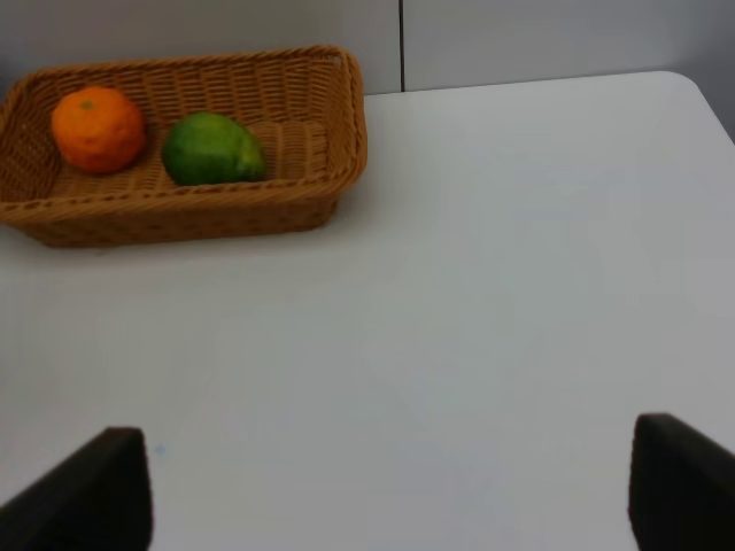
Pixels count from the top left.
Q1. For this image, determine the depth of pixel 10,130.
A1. 58.0 cm

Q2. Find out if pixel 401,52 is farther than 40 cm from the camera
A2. yep

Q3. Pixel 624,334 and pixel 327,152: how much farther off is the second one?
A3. 15.6 cm

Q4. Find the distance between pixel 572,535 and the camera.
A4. 38.7 cm

